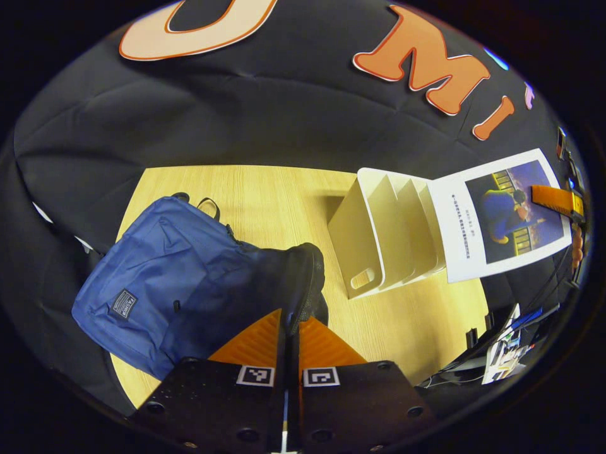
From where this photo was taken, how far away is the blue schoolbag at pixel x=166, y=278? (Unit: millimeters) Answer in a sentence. Along the camera's viewing axis, the blue schoolbag at pixel x=166, y=278 is 232 mm out.
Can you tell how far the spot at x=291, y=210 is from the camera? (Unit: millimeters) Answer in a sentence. The scene depth at the spot at x=291, y=210 is 518 mm.
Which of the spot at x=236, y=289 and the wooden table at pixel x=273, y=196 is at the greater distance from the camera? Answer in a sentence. Looking at the spot at x=236, y=289 and the wooden table at pixel x=273, y=196, the one further back is the wooden table at pixel x=273, y=196.
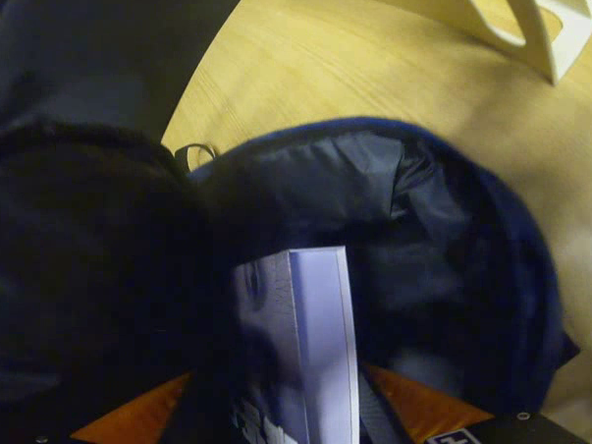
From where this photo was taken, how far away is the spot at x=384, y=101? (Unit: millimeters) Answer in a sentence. Along the camera's viewing axis, the spot at x=384, y=101 is 219 mm out.
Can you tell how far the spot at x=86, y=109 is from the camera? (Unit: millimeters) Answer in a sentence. The scene depth at the spot at x=86, y=109 is 354 mm.
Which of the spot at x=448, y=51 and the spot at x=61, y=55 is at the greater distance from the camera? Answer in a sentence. Looking at the spot at x=448, y=51 and the spot at x=61, y=55, the one further back is the spot at x=61, y=55.
